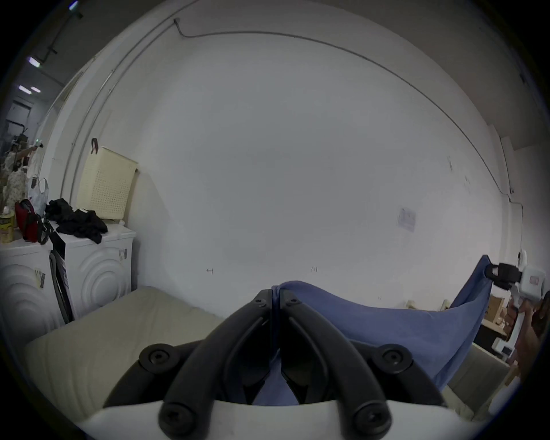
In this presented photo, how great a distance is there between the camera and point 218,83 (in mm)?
984

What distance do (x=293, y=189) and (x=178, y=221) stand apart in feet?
2.588

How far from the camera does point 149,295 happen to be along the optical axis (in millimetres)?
769

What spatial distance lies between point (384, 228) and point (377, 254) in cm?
19.7

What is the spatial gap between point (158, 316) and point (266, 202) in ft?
3.079

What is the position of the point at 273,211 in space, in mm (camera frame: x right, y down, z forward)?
(-9, -56, 990)

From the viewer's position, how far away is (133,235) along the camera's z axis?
0.849m

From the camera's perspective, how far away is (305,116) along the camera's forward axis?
1001 millimetres

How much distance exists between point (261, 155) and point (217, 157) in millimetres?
297

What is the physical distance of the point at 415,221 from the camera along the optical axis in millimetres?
1007

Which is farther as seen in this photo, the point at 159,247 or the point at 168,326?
the point at 159,247

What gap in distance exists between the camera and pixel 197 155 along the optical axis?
981 millimetres

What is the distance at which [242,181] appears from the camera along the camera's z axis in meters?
0.988

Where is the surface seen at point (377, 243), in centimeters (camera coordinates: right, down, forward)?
(73.0, 16.5, 100.4)

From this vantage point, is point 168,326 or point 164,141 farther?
point 164,141

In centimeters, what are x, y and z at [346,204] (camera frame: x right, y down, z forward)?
(46.8, -10.9, 100.2)

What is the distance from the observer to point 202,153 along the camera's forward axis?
98.2cm

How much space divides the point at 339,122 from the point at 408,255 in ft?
3.836

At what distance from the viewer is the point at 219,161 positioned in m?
0.985

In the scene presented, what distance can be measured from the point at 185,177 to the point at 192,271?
0.633 metres
